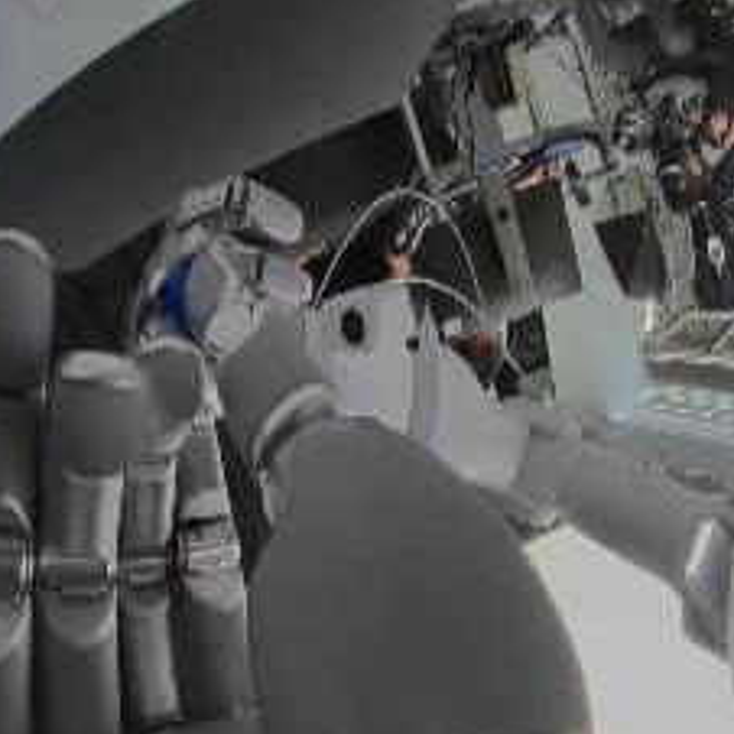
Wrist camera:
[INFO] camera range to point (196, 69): 0.320 m.
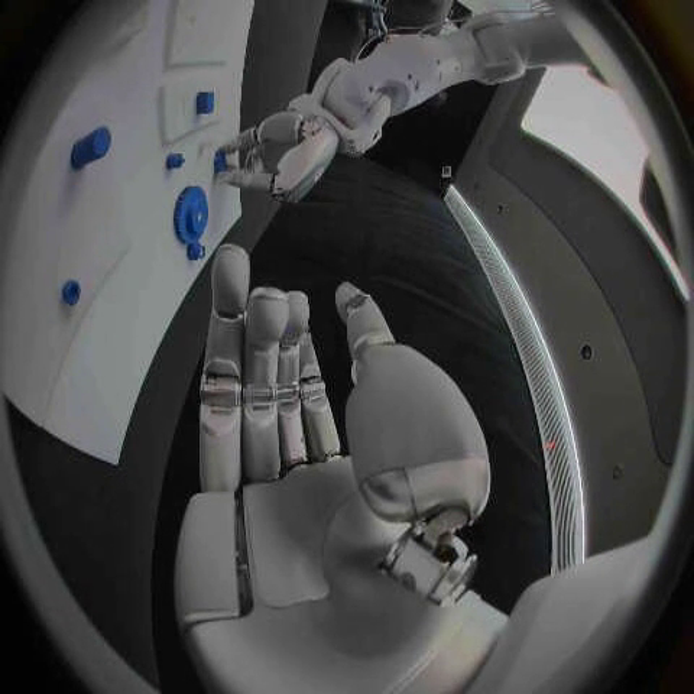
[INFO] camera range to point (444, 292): 1.355 m.
